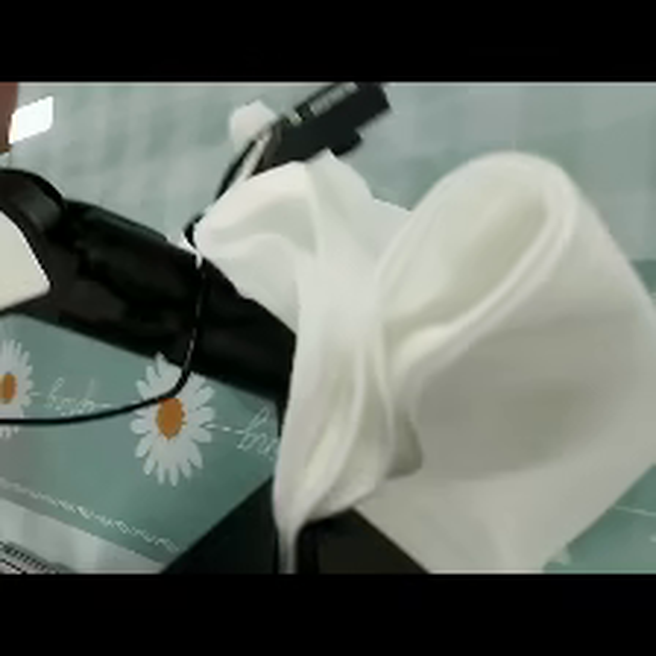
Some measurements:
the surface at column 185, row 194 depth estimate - 66.4 centimeters
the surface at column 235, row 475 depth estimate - 56.7 centimeters
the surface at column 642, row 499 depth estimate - 36.8 centimeters
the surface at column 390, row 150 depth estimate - 50.1 centimeters
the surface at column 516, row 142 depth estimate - 43.6 centimeters
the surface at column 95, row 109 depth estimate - 77.6 centimeters
